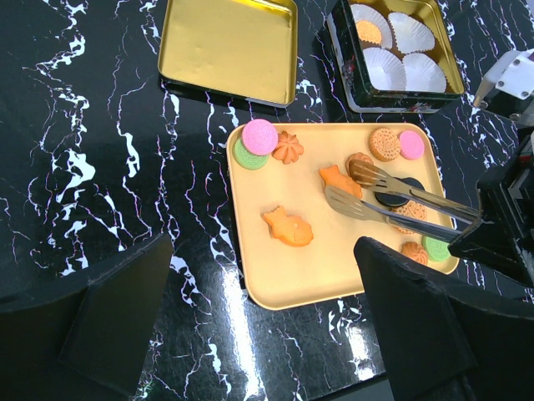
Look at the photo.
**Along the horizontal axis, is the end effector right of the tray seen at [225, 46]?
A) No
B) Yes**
B) Yes

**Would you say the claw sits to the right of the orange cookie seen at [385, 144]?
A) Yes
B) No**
B) No

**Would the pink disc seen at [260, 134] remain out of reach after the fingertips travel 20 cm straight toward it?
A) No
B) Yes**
B) Yes

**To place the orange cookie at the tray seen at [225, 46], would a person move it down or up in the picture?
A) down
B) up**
B) up

